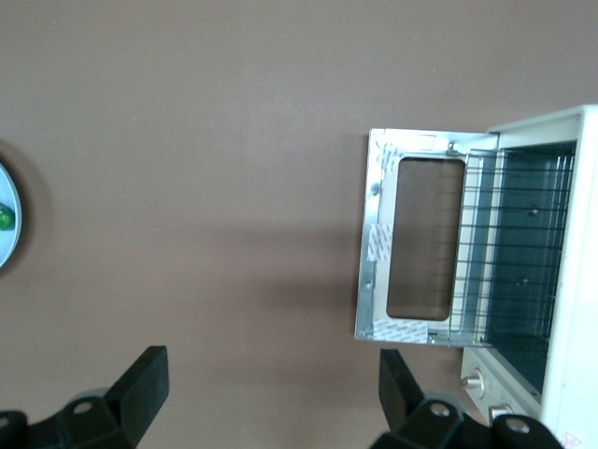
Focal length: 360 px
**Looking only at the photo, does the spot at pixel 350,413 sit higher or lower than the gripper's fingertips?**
lower

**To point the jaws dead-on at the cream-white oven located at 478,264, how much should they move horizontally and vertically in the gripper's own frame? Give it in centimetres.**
right 24.5, down 4.2

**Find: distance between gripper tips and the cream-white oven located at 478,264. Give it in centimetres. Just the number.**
41.2

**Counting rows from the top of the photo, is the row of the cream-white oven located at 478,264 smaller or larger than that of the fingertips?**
smaller

